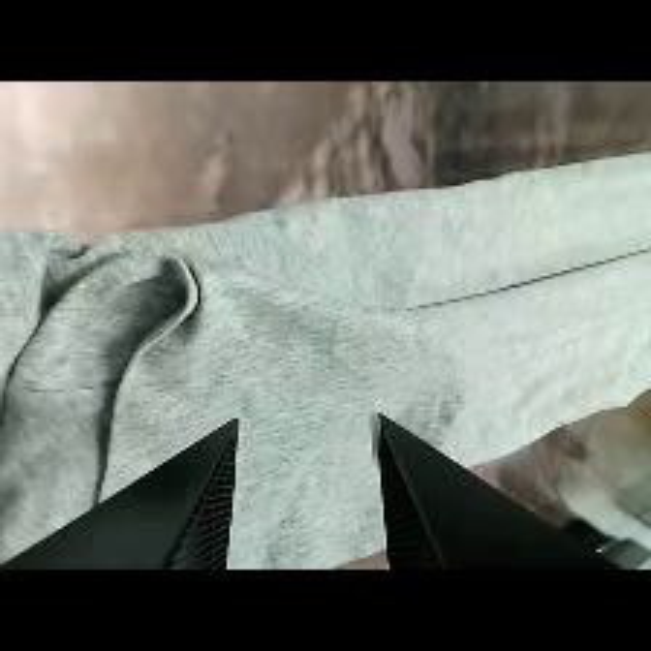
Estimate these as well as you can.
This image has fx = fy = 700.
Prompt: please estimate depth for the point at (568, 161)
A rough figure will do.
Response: 14 inches

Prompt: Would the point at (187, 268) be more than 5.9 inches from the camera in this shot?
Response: Yep

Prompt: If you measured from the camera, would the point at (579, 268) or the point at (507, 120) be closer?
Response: The point at (507, 120)

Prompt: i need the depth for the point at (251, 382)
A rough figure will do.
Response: 11 inches

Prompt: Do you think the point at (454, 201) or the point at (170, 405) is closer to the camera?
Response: The point at (170, 405)

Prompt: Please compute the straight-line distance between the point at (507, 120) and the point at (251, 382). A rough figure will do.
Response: 6 inches

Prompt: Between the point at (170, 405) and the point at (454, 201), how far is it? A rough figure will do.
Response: 6 inches

